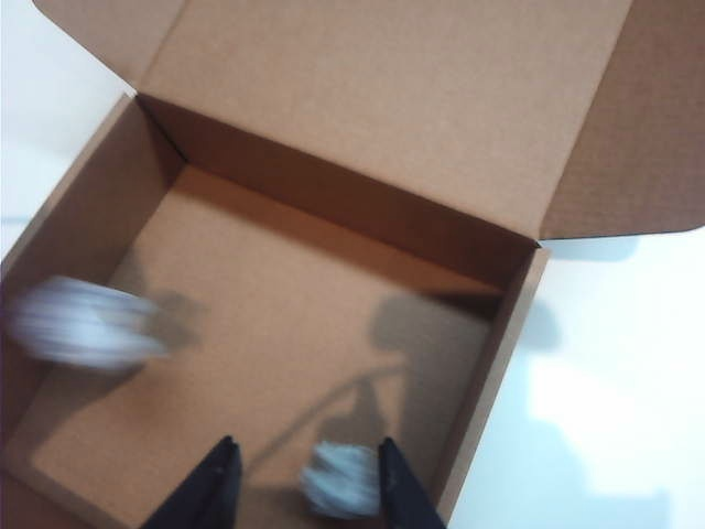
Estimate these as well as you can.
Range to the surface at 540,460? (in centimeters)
about 22.4 centimeters
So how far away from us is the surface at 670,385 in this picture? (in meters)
about 0.229 meters
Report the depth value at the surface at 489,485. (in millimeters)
about 223 millimeters
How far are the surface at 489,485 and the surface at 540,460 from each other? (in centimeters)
about 2.5 centimeters
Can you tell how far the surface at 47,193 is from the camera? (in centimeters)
about 29.5 centimeters
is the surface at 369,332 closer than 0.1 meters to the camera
nope
